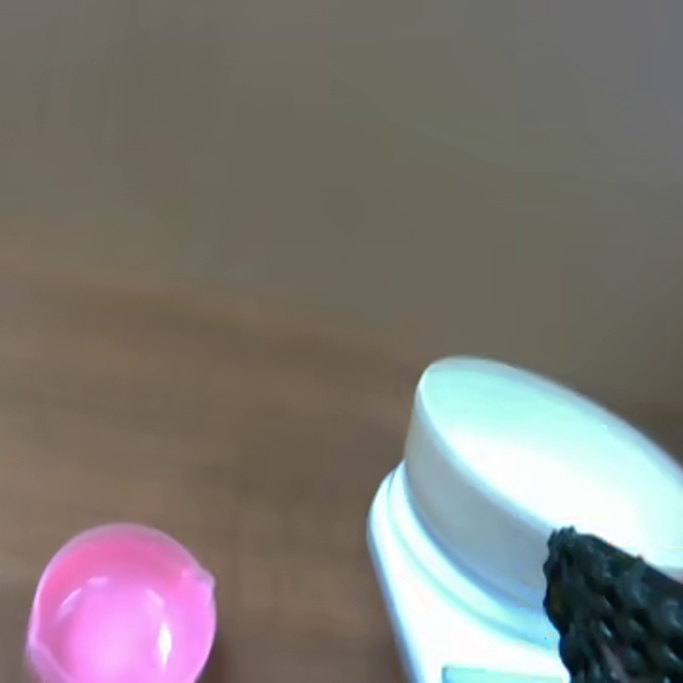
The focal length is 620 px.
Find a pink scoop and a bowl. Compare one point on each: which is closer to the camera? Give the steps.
Pink scoop: pixel (124, 604), depth ≈ 27.0 cm
Bowl: pixel (528, 463), depth ≈ 40.8 cm
Depths: 27.0 < 40.8
Closer: pink scoop
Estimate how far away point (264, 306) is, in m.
0.628
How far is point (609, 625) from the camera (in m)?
0.083
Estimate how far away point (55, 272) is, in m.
0.554
